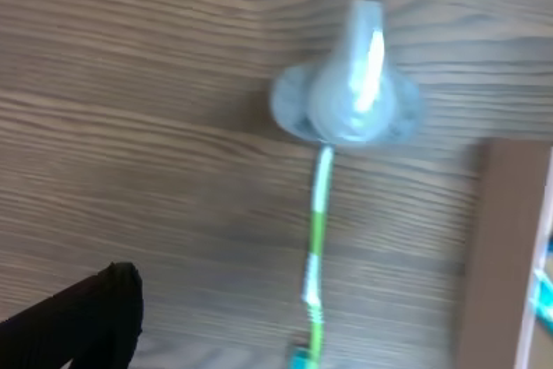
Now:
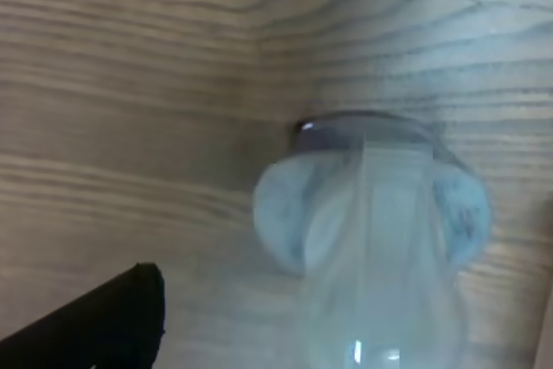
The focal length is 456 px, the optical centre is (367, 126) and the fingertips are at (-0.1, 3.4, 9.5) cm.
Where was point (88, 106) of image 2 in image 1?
[132, 65]
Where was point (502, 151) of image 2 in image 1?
[439, 106]
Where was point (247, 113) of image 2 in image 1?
[251, 73]
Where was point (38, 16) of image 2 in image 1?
out of view
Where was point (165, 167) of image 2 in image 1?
[187, 112]
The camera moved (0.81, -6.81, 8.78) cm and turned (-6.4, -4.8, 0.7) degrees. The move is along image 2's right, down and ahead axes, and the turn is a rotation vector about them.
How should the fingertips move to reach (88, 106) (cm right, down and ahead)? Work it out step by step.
In image 1: (132, 65)
Lens distortion: small
With the camera's turn undone = (132, 65) rotated by (6.4, 4.8, -0.7) degrees = (173, 18)
Disparity in y = 18 − 106 = -88 px
Pixels from centre = 18 − 126 = -108 px
Depth = (focal length × move down − pixels from centre × move ahead) ÷ disparity = (456 × (-6.81) − (-108) × 8.78) ÷ (-88) = (-3105.36 − (-948.24)) ÷ (-88) = -2157.12 ÷ (-88) = 24.5 cm
Right of the camera ≈ -15.2 cm
Down from the camera ≈ -1.0 cm
Offset = (right, down, depth) − fingertips = (-15.2, -1.0, 24.5) − (-0.1, 3.4, 9.5) = (-15.1, -4.4, 15.0) cm
Between the fingers? no
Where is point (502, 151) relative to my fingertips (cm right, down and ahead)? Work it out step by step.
In image 1: (439, 106)
Lens distortion: small
With the camera's turn undone = (439, 106) rotated by (6.4, 4.8, -0.7) degrees = (479, 53)
Disparity in y = 53 − 151 = -98 px
Pixels from centre = 53 − 126 = -73 px
Depth = (focal length × move down − pixels from centre × move ahead) ÷ disparity = (456 × (-6.81) − (-73) × 8.78) ÷ (-98) = (-3105.36 − (-640.94)) ÷ (-98) = -2464.42 ÷ (-98) = 25.1 cm
Right of the camera = (x − centre x) × depth ÷ focal length = (502 − 367) × 25.1 ÷ 456 = 7.4 cm
Down from the camera = (y − centre y) × depth ÷ focal length = (151 − 126) × 25.1 ÷ 456 = 1.4 cm
Offset = (right, down, depth) − fingertips = (7.4, 1.4, 25.1) − (-0.1, 3.4, 9.5) = (7.5, -2.0, 15.6) cm
Between the fingers? no
